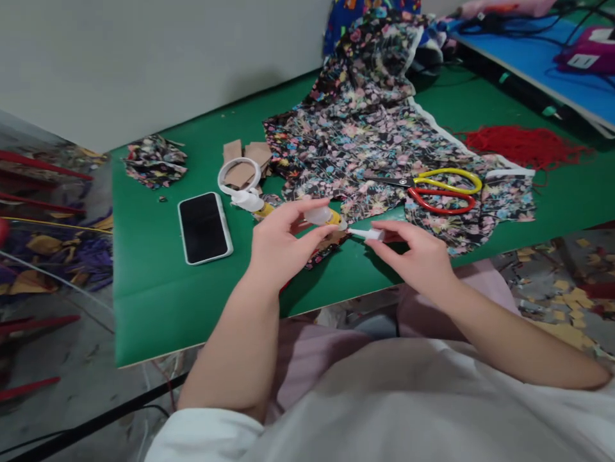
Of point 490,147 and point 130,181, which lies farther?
point 130,181

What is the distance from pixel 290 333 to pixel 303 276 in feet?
0.522

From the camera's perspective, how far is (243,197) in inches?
10.99

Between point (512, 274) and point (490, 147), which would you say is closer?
point (490, 147)

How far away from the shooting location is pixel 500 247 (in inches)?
8.29

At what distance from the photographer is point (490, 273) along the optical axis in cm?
31.6

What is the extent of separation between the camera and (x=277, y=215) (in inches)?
7.58

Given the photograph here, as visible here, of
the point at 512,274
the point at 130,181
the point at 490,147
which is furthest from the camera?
the point at 512,274

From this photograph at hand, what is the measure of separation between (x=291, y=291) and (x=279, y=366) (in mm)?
145

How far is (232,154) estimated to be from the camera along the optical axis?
0.399 m

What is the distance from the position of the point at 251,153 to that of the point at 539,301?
122.5cm

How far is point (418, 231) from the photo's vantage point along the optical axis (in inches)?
7.36

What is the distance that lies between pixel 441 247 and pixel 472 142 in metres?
0.243

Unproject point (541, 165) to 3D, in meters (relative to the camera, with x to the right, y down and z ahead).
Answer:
(0.319, -0.120, 0.223)

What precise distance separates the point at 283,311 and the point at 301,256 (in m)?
0.136

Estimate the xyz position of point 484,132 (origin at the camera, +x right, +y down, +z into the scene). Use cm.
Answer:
(26.5, -19.9, 26.2)

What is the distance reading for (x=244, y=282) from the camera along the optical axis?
209mm

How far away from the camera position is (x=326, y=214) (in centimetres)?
21.0

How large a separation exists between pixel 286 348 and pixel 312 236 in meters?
0.257

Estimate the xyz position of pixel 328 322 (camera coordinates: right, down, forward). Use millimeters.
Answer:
(101, 553, 913)

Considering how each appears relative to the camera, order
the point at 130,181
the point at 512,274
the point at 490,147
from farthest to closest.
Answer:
the point at 512,274
the point at 130,181
the point at 490,147

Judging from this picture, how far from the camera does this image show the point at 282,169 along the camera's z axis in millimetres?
344

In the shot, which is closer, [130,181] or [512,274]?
[130,181]
